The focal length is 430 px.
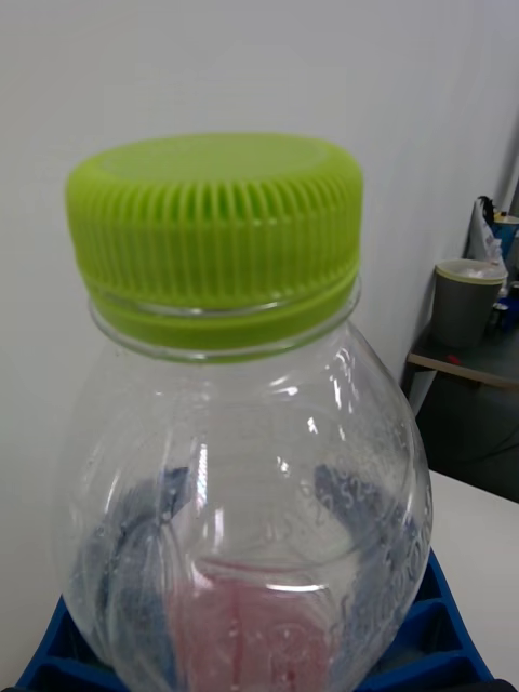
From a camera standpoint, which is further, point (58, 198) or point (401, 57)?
point (401, 57)

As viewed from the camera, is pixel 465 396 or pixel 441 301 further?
pixel 465 396

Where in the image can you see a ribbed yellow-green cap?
[216,233]

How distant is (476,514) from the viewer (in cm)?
62.0

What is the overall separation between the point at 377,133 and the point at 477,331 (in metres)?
0.94

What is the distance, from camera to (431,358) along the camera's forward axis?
1282mm

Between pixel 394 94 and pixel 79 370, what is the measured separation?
1.875 ft

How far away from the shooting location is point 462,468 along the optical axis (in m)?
1.84

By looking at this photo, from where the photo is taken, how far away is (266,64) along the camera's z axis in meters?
0.33

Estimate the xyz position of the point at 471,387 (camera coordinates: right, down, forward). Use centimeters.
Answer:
(118.3, 21.7, 233.8)

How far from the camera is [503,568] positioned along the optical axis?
1.788 ft

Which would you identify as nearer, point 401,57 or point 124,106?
point 124,106

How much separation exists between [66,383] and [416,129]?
2.373ft

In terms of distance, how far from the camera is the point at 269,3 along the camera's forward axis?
31.2 centimetres

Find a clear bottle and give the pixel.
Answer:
(261, 519)

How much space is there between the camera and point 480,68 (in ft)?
3.43

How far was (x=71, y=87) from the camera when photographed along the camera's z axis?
0.20 m

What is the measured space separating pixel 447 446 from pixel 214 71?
200.7cm

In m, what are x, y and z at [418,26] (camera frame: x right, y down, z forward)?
(0.226, -0.453, 0.592)
